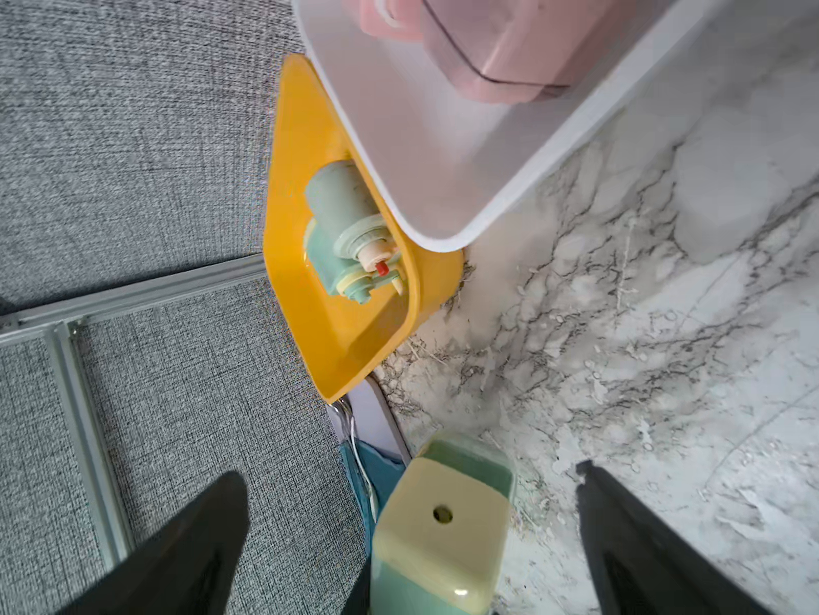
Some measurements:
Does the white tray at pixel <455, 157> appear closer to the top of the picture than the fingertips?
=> Yes.
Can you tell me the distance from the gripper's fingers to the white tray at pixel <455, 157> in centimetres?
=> About 21.8cm.
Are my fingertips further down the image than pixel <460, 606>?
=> No.
